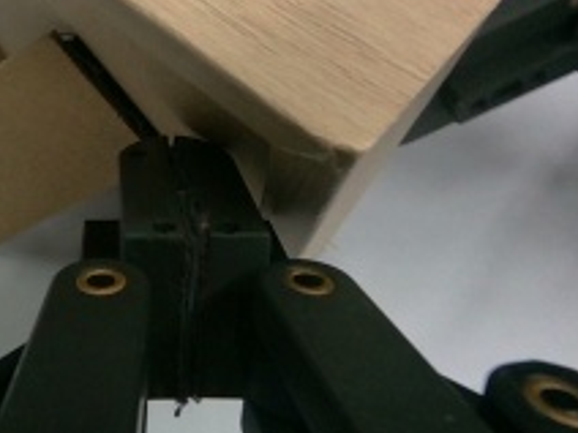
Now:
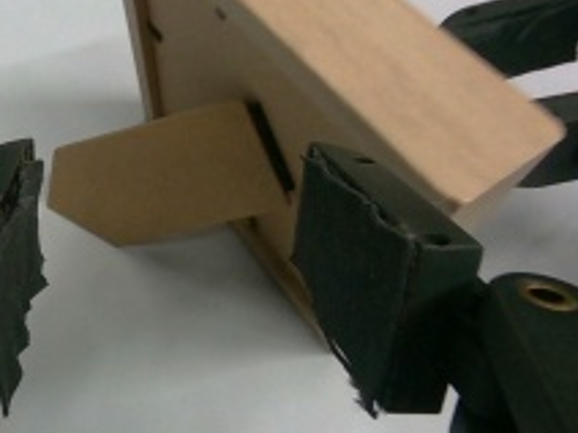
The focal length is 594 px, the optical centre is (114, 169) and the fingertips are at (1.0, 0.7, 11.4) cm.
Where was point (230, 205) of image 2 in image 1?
[88, 176]
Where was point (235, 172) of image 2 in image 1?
[78, 134]
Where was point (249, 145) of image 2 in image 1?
[82, 95]
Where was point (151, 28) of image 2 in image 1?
out of view
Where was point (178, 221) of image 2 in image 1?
[31, 210]
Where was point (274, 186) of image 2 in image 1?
[130, 140]
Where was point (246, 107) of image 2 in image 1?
[61, 46]
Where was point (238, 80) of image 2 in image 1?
[47, 9]
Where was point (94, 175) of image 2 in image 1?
out of view
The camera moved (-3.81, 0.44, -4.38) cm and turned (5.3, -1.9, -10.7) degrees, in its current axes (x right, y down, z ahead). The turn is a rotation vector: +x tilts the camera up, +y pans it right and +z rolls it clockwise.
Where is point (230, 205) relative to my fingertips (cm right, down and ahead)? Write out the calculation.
Match in image 1: (88, 176)
Lens distortion: small
Corrected for the turn = (88, 176) rotated by (-5.3, 1.9, 10.7) degrees = (102, 228)
Shift in x = 102 − 230 = -128 px
Pixels from centre = 102 − 114 = -12 px
Depth = (focal length × move right − pixels from centre × move ahead) ÷ shift = (594 × (-3.81) − (-12) × (-4.38)) ÷ (-128) = (-2263.14 − 52.56) ÷ (-128) = -2315.7 ÷ (-128) = 18.1 cm
Right of the camera = (x − centre x) × depth ÷ focal length = (230 − 114) × 18.1 ÷ 594 = 3.5 cm
Down from the camera = (y − centre y) × depth ÷ focal length = (205 − 169) × 18.1 ÷ 594 = 1.1 cm
Offset = (right, down, depth) − fingertips = (3.5, 1.1, 18.1) − (1.0, 0.7, 11.4) = (2.5, 0.4, 6.7) cm
Is that point where the fingertips would close? no
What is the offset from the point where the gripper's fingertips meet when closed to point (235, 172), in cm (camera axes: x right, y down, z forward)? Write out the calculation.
Match in image 1: (78, 134)
Lens distortion: small
Corrected for the turn = (78, 134) rotated by (-5.3, 1.9, 10.7) degrees = (100, 184)
Shift in x = 100 − 235 = -135 px
Pixels from centre = 100 − 114 = -14 px
Depth = (focal length × move right − pixels from centre × move ahead) ÷ shift = (594 × (-3.81) − (-14) × (-4.38)) ÷ (-135) = (-2263.14 − 61.32) ÷ (-135) = -2324.46 ÷ (-135) = 17.2 cm
Right of the camera = (x − centre x) × depth ÷ focal length = (235 − 114) × 17.2 ÷ 594 = 3.5 cm
Down from the camera = (y − centre y) × depth ÷ focal length = (172 − 169) × 17.2 ÷ 594 = 0.1 cm
Offset = (right, down, depth) − fingertips = (3.5, 0.1, 17.2) − (1.0, 0.7, 11.4) = (2.5, -0.6, 5.8) cm
Is that point where the fingertips would close? no
